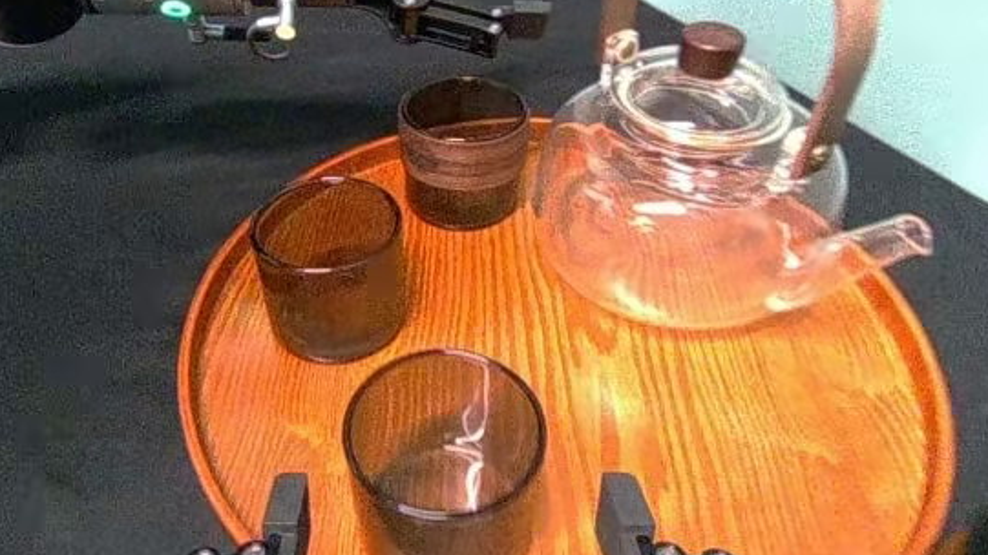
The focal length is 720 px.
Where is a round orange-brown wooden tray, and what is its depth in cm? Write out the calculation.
Pixel: (788, 440)
Edges: (183, 339), (929, 545)
Apparent span = sqrt((929 - 183)^2 + (545 - 339)^2) = 774 px
Physical span ≈ 29.9 cm
Depth = focal length * physical span / apparent span = 720 * 29.9 / 774 = 27.8 cm
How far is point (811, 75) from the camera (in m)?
0.51
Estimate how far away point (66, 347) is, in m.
0.35
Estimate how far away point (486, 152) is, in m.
0.36
